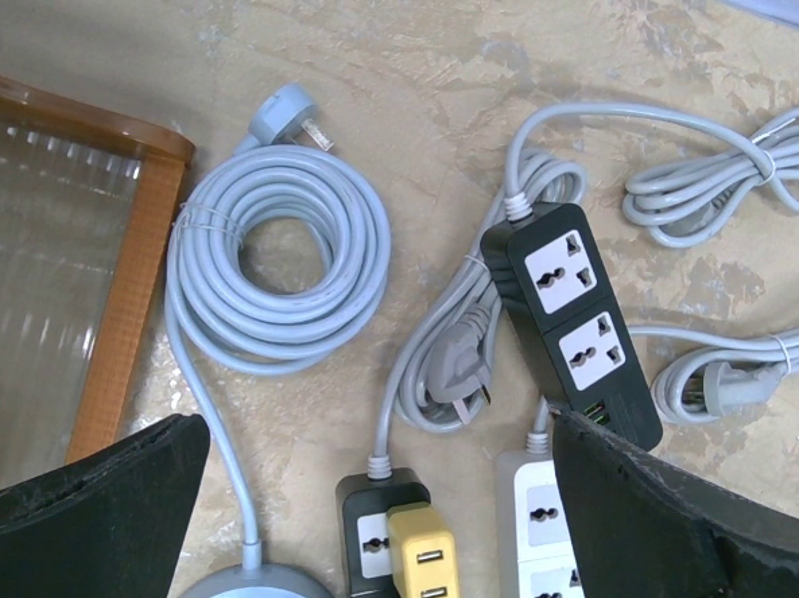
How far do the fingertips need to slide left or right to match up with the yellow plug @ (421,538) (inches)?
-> 0.6 inches right.
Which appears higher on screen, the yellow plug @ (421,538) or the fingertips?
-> The fingertips.
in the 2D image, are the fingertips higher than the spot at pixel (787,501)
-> Yes.
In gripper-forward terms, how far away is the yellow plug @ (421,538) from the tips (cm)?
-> 2.8 centimeters.
